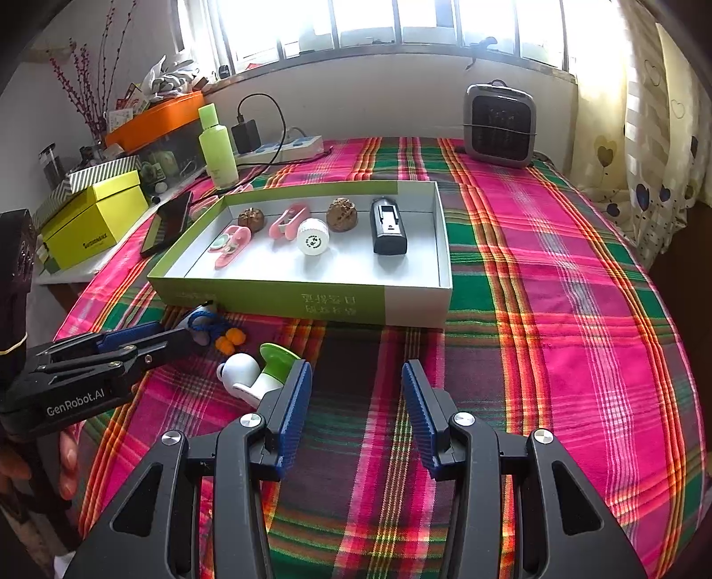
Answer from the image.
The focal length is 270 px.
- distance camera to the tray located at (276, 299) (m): 0.174
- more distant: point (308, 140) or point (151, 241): point (308, 140)
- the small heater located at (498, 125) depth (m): 0.309
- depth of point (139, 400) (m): 0.150
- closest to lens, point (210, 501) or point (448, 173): point (210, 501)
